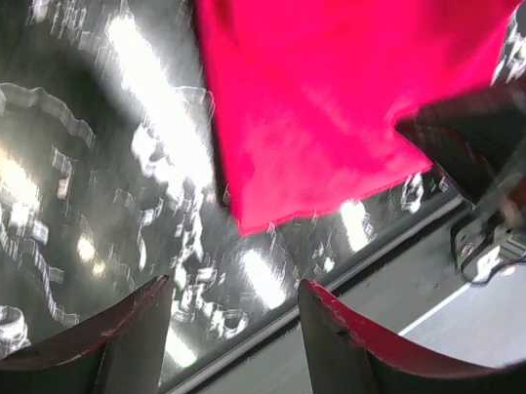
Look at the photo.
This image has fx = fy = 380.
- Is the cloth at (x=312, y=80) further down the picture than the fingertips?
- No.
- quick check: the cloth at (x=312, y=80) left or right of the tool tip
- Right.
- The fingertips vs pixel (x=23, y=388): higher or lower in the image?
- Higher.
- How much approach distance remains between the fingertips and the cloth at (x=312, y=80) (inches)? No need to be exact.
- Approx. 6 in.
